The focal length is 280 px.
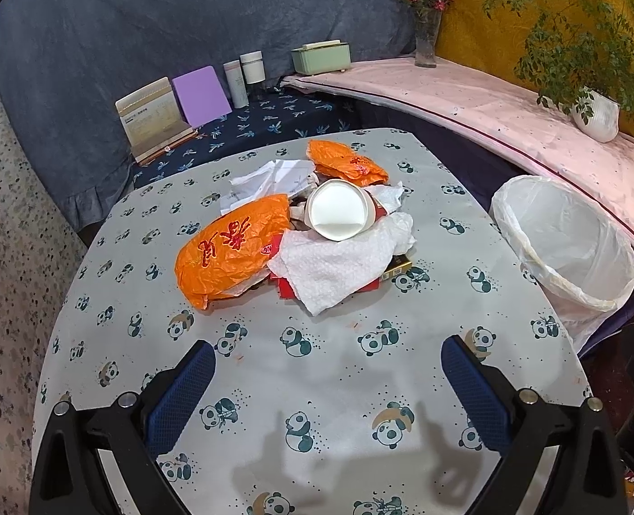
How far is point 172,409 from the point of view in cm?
7.0

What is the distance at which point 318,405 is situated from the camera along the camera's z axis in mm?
195

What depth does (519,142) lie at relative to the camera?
0.365m

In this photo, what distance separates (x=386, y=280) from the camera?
0.266 metres

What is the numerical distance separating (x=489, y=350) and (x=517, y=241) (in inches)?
5.48

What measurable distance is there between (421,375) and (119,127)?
1050mm

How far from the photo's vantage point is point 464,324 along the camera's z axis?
8.60 inches

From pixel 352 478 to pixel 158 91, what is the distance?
1.070 m

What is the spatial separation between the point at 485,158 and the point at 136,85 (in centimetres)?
109.1

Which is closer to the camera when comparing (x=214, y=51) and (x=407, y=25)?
(x=214, y=51)

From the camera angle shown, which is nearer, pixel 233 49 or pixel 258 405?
pixel 258 405

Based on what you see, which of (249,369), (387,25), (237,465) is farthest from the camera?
(387,25)

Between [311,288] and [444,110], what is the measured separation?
0.485m

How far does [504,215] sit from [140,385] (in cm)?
44.7

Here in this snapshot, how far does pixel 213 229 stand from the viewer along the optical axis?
278 mm

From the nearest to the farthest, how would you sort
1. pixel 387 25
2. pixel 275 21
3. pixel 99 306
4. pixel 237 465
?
pixel 237 465
pixel 99 306
pixel 275 21
pixel 387 25

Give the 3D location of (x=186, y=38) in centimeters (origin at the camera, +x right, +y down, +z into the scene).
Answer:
(-46.3, -75.7, 65.8)

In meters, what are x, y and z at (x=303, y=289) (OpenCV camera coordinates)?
(-0.012, 0.027, 0.237)

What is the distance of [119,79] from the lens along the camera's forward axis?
0.608 meters

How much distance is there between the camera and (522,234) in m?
0.253

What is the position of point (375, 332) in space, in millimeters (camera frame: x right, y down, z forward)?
(50, 65, 231)

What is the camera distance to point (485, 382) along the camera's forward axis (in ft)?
0.231
